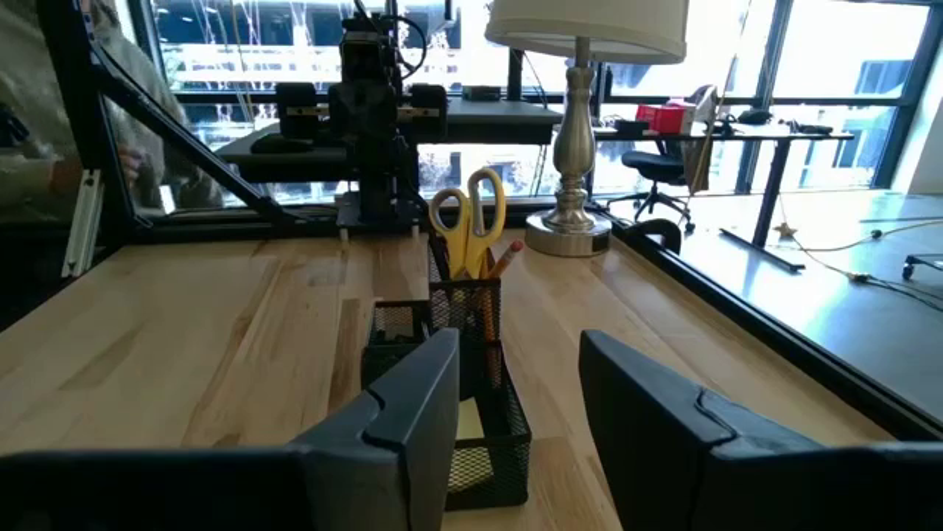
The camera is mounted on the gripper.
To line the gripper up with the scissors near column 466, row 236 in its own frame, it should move 0.025 meters left and 0.063 meters down.
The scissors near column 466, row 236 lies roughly 0.302 meters from the fingertips.
